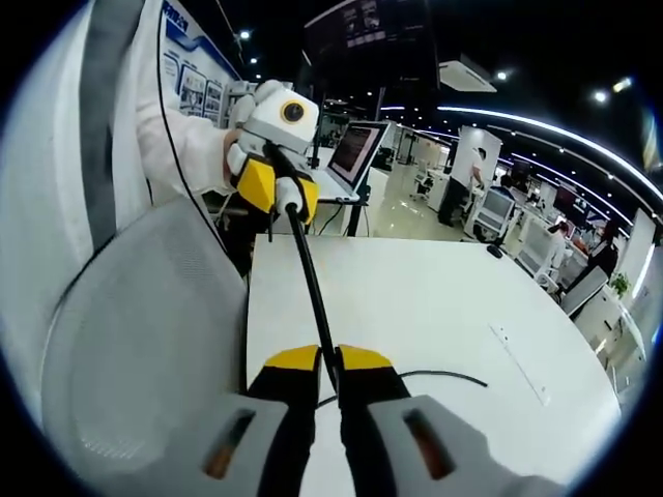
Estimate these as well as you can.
Query: For the gland at pixel column 286, row 193 and point column 252, row 353, whose distance to the camera is larger?
Result: point column 252, row 353
Query: Using depth, how far is the gland at pixel column 286, row 193 from point column 252, row 353? (Unit: inches)
Result: 11.3
Query: Need depth of point column 497, row 156 from the camera. (Unit: inches)
Result: 169.2
Query: What's the z-distance of point column 266, row 279 from the camera? (Unit: inches)
Result: 19.1
Query: I'd like to know which is nearer the camera: point column 432, row 259 or point column 489, row 158.
Result: point column 432, row 259
